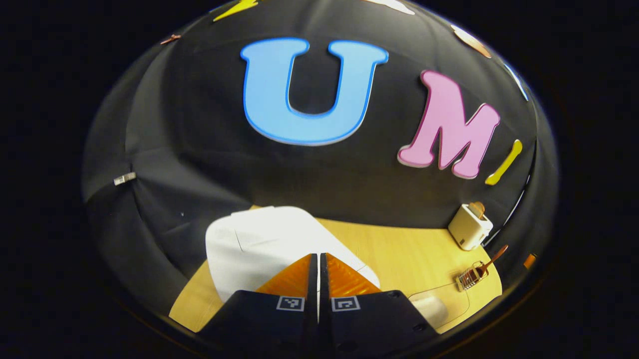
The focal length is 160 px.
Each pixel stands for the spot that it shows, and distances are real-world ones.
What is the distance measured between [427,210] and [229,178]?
724mm

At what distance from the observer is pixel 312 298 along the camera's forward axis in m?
0.07

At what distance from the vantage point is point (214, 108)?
0.32 m

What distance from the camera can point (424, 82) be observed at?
0.792ft

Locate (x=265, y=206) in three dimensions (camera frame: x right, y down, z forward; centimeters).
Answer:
(-20.4, 9.9, 56.9)

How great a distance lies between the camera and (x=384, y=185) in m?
0.45

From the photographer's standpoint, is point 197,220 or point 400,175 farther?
point 197,220

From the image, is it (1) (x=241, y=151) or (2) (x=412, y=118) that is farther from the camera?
(1) (x=241, y=151)

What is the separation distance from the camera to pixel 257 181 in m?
0.48

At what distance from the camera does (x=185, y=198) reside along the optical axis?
458 mm

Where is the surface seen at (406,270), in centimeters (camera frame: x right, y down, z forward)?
(28.1, 32.4, 39.0)

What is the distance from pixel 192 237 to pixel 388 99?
0.89 meters

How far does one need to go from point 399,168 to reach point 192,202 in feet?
2.43

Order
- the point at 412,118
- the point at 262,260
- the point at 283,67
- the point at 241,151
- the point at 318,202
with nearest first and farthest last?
the point at 262,260 < the point at 283,67 < the point at 412,118 < the point at 241,151 < the point at 318,202

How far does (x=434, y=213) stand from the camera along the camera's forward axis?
0.51 meters

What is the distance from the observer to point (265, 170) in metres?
0.44

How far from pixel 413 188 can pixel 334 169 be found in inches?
10.28

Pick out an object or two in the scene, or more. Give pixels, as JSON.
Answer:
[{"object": "chopstick holder", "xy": [469, 276]}, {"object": "toaster", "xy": [469, 227]}, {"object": "rice box", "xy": [433, 308]}, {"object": "white rice cooker", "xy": [265, 241]}]
